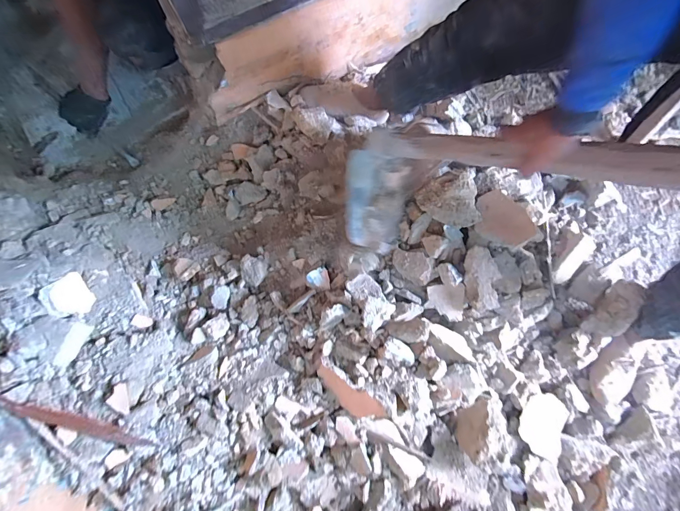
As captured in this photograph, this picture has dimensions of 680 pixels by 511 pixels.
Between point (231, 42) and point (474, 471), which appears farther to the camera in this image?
point (474, 471)

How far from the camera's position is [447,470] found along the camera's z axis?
0.848 m

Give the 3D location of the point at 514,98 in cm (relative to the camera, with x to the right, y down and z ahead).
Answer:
(57.7, -51.8, 115.2)

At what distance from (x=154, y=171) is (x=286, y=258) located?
506 millimetres

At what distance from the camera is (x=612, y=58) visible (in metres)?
0.361

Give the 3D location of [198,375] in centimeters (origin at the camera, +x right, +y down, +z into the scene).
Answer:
(-32.1, 27.1, 78.8)

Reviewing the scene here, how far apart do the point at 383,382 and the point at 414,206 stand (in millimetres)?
388

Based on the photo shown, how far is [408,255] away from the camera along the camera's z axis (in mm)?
760

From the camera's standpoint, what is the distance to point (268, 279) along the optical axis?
35.79 inches

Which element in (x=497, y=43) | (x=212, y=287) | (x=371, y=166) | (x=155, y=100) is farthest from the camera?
(x=155, y=100)

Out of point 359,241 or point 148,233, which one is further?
point 148,233

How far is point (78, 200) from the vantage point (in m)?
0.954

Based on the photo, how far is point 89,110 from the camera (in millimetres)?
902

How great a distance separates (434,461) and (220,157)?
99.3cm

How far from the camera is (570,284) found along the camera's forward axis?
3.215 feet

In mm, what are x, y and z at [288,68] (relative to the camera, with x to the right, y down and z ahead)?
(-135, -484, 903)

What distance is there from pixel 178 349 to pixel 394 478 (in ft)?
1.923

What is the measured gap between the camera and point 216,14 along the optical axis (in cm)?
69.2

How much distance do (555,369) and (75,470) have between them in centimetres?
112.2

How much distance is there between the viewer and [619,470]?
90.1 cm

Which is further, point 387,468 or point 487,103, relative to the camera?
point 487,103

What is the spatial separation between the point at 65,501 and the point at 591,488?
118.8cm

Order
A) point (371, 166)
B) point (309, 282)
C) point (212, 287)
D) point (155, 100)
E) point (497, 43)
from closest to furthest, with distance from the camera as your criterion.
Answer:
1. point (497, 43)
2. point (371, 166)
3. point (309, 282)
4. point (212, 287)
5. point (155, 100)
